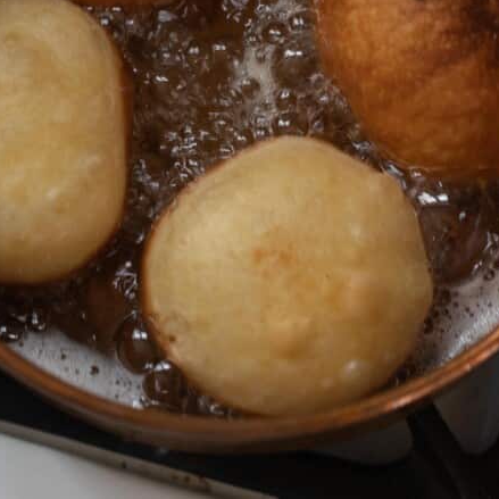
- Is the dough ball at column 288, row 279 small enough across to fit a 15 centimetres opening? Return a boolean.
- true
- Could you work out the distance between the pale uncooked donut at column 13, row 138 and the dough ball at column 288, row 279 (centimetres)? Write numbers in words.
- nine centimetres
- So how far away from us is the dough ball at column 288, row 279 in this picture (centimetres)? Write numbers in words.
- fifty-eight centimetres
